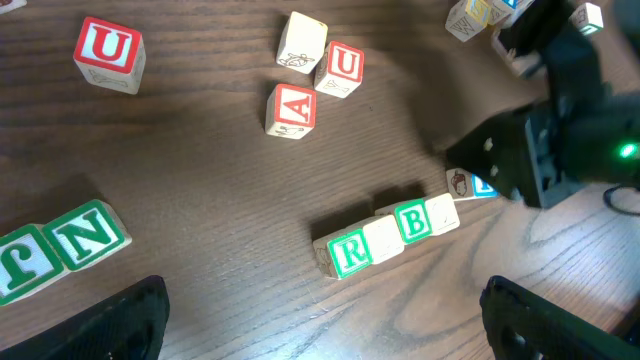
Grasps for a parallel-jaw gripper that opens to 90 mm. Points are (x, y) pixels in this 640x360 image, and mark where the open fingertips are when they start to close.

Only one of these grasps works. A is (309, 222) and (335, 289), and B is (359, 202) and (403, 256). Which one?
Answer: B

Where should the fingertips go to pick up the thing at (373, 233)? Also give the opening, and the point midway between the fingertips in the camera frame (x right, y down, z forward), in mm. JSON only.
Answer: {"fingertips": [[371, 198], [392, 261]], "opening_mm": 55, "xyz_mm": [50, 41, 271]}

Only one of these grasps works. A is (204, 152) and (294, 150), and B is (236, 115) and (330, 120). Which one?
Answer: B

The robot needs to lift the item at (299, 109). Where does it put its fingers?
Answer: [[243, 114], [324, 119]]

